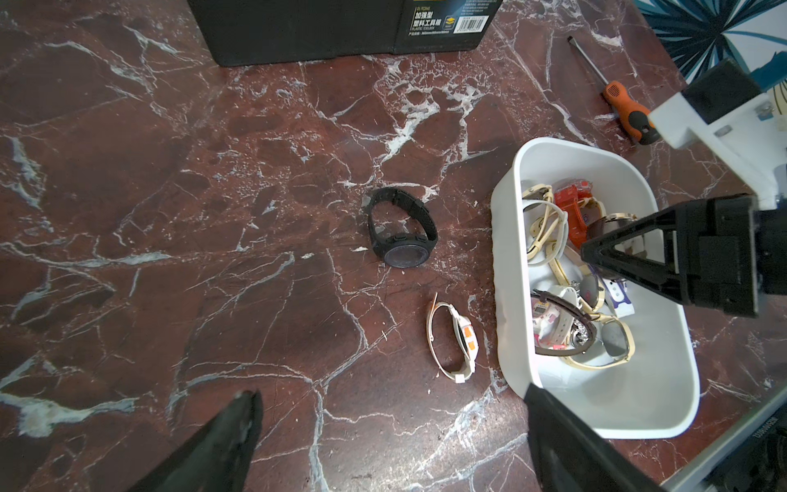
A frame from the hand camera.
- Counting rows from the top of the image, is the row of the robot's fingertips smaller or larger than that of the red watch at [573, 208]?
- larger
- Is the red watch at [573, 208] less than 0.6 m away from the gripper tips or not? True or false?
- true
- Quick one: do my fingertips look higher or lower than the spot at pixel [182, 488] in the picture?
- higher
